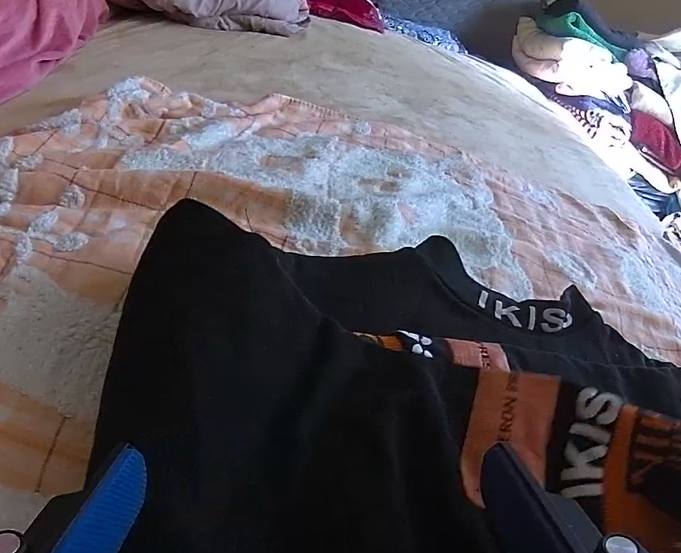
Which of the wide beige-covered bed at (388,64) and pixel (408,88) is at the front, depth-wise?
pixel (408,88)
Let me know the depth of pixel (444,254). [mm]
313
Pixel (168,187) vs pixel (275,477): is the first one farther from the camera?
yes
Calculate the distance from pixel (557,474) to pixel (408,88). [mm]
787
Pixel (552,228) is how far from the camera in mm?
506
